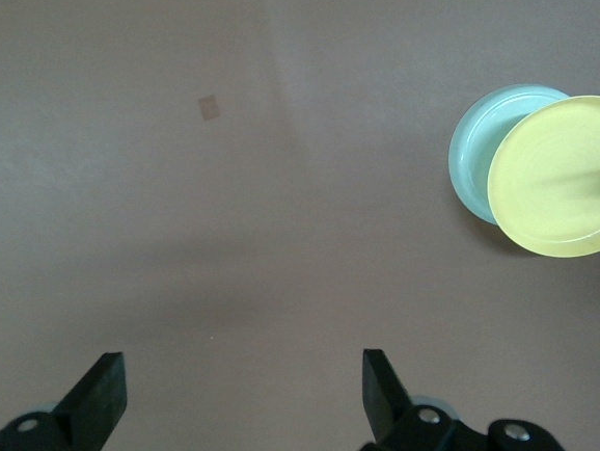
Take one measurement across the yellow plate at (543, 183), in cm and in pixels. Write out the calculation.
Physical size ~ 16.7 cm
Edges: (543, 107), (543, 254)
Size in pixels = 254 - 107 = 147 px
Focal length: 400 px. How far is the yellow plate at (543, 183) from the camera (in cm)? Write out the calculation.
Depth = focal length * physical size / size in pixels = 400 * 16.7 / 147 = 45.4 cm
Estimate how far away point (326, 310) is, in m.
0.55
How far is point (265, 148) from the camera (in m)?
0.53
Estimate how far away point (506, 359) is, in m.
0.54
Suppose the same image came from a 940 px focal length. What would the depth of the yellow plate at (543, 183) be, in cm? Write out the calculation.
Depth = focal length * physical size / size in pixels = 940 * 16.7 / 147 = 106.8 cm
